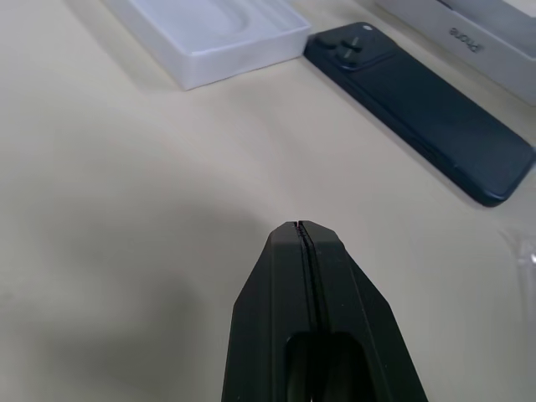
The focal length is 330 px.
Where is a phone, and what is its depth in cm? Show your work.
Position in the image: (415, 115)
Edge pixels: (322, 32), (518, 184)
Apparent size = sqrt((518 - 322)**2 + (184 - 32)**2) = 248 px
Real size ~ 15.0 cm
Depth = focal length * real size / apparent size = 330 * 15.0 / 248 = 20.0 cm
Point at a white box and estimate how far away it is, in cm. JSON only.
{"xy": [211, 27], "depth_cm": 19.6}
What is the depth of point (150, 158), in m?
0.140
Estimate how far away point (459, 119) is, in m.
0.205
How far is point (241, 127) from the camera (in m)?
0.163
